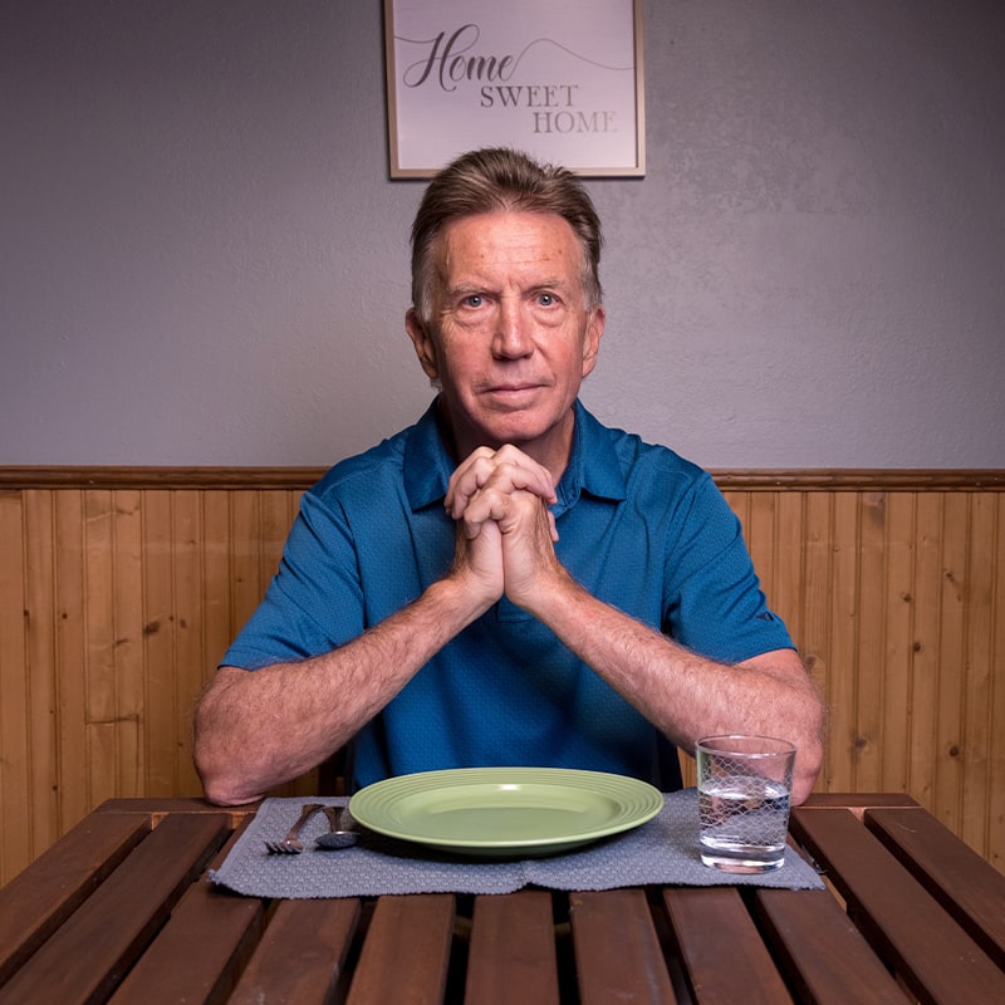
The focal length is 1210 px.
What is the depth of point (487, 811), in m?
1.16
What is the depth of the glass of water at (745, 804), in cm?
103.5
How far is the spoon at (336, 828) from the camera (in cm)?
108.8
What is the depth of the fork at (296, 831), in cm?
107.5
